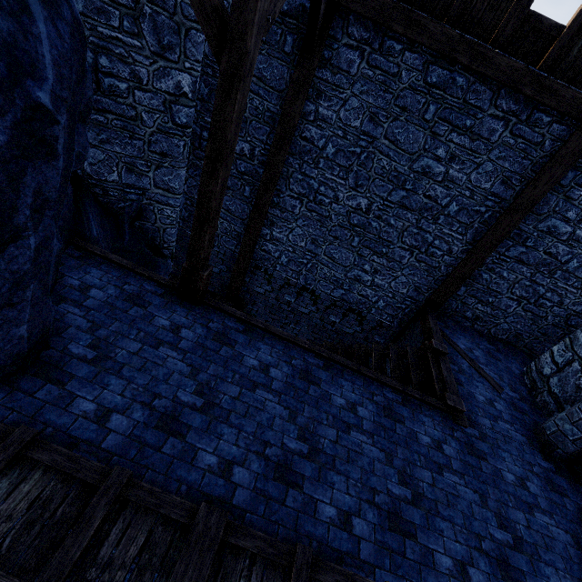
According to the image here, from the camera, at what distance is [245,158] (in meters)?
6.86

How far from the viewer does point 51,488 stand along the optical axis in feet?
8.75

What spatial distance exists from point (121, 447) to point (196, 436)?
0.77 meters

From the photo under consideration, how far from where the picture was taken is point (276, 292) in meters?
8.78

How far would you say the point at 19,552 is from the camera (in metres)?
2.33

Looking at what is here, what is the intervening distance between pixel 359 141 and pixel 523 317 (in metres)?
6.08

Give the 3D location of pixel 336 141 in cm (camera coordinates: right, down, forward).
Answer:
(98, -321, 624)

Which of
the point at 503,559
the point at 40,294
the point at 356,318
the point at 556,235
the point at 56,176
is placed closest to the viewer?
the point at 56,176

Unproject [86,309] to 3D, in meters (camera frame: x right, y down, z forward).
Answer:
(-2.93, 0.27, 4.17)

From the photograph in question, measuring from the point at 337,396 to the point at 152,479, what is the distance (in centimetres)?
273

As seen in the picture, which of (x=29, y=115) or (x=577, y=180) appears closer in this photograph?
(x=29, y=115)

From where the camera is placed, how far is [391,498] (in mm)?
3715

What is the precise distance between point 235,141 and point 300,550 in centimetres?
457

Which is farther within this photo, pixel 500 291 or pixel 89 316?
pixel 500 291

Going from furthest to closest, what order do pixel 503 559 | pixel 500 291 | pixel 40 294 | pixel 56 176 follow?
pixel 500 291, pixel 503 559, pixel 40 294, pixel 56 176

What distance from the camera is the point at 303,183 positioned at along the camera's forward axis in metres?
6.87

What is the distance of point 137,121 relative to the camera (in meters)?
5.27

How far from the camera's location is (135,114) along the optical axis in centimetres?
519

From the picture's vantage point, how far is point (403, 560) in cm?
325

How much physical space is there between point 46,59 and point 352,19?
499 cm

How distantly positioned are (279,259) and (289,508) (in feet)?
19.4

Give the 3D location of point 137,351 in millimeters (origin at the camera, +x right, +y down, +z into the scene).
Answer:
(-2094, 826, 3977)

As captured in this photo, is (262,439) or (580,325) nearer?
(262,439)
